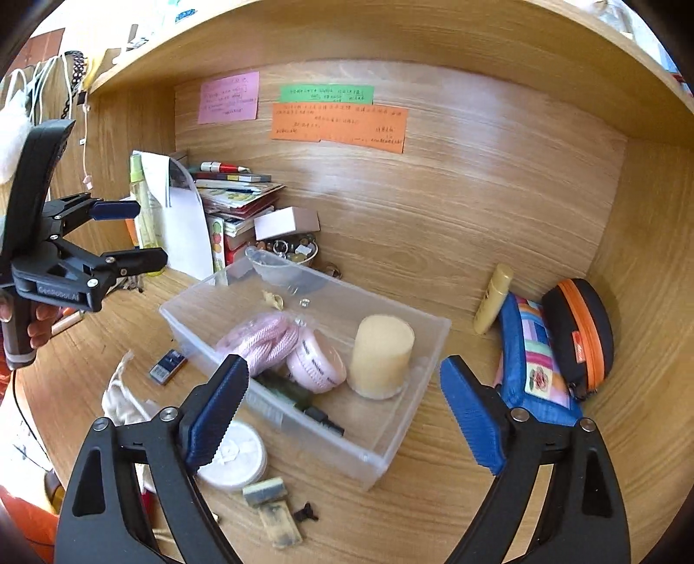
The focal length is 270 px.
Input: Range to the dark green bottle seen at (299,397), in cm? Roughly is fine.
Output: 21cm
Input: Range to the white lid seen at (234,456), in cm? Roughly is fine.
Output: 17cm
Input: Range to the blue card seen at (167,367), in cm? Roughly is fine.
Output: 25cm
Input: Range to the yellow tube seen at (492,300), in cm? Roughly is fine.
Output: 32cm
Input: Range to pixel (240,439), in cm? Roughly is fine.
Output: 18cm
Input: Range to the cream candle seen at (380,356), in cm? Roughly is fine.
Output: 23cm
